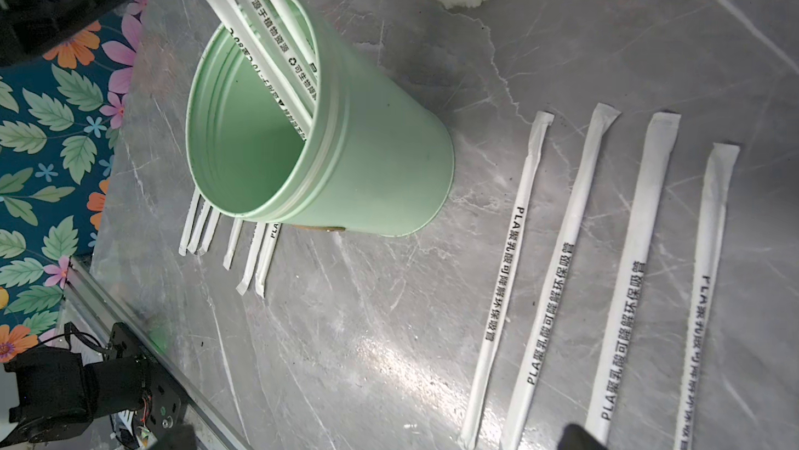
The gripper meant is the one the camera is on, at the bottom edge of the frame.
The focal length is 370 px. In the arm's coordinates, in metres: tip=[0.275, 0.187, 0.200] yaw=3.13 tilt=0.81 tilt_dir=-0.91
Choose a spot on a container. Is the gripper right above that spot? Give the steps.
Container: pixel (369, 166)
Spot straight below the gripper: (519, 350)
Gap right in the image ≈ -0.049 m
Gap up in the image ≈ 0.098 m
Image right, in the arm's axes = (cos(yaw), sin(yaw)) = (cos(3.13), sin(3.13)) = (-1.000, 0.012)
Image up, in the arm's axes = (-sin(yaw), cos(yaw)) = (-0.012, -1.000)
Move = gap right × image right + gap up × image up = -0.049 × (-1.000, 0.012) + 0.098 × (-0.012, -1.000) = (0.048, -0.099) m
Goal = tip + move = (0.275, 0.187) + (0.048, -0.099) = (0.323, 0.088) m
Distance to move = √(0.048² + (-0.099)²) = 0.110 m
Lined up (within 0.02 m)? 0.110 ≥ 0.02, so no
